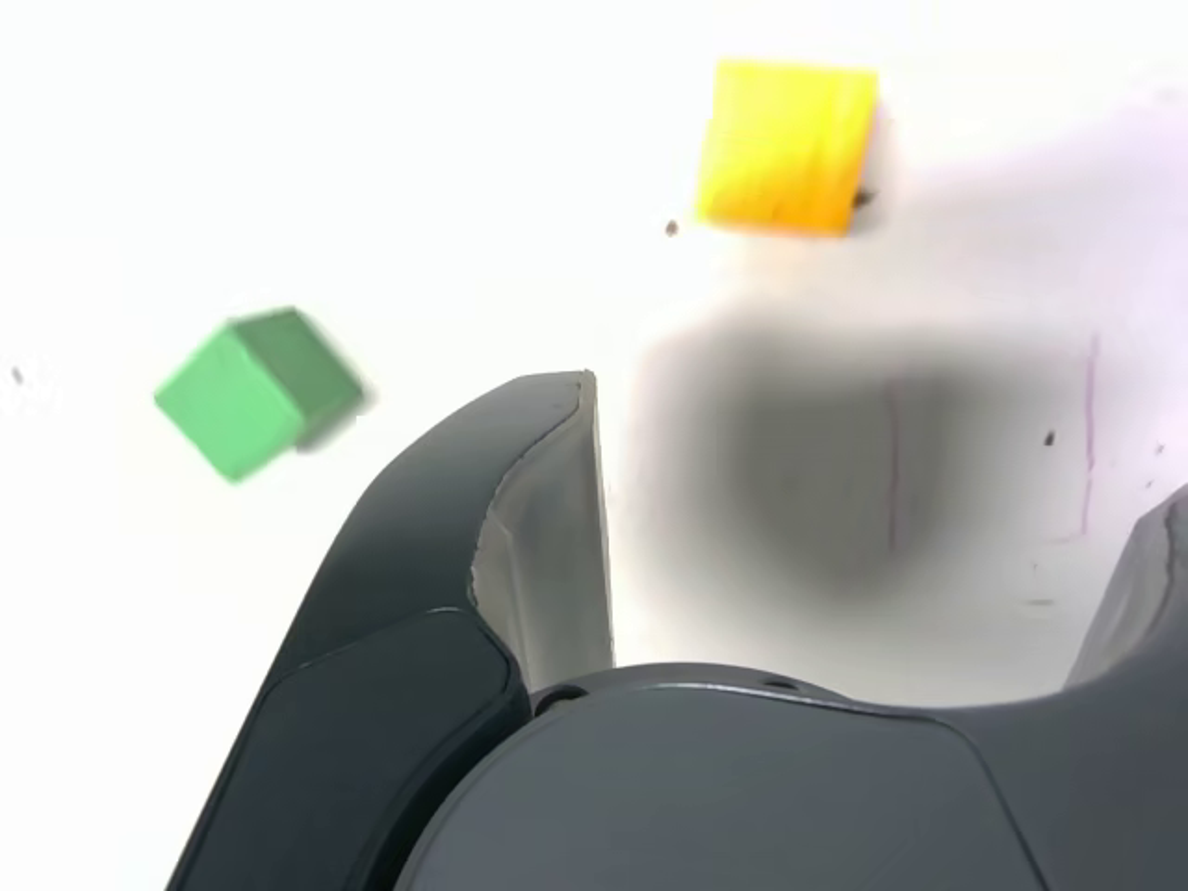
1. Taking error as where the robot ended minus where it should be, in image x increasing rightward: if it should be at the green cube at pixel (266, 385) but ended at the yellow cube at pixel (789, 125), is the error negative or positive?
Positive.
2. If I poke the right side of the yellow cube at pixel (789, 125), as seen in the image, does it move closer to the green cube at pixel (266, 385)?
Yes.
